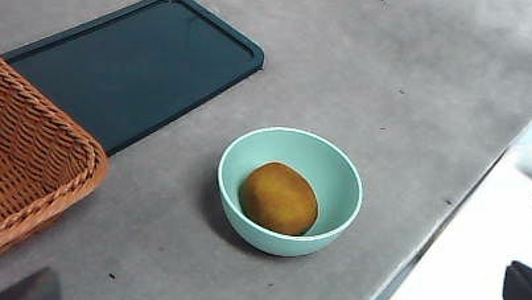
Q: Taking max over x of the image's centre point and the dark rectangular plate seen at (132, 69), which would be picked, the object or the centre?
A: the centre
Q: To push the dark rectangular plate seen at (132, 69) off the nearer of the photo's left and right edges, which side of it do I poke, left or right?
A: right
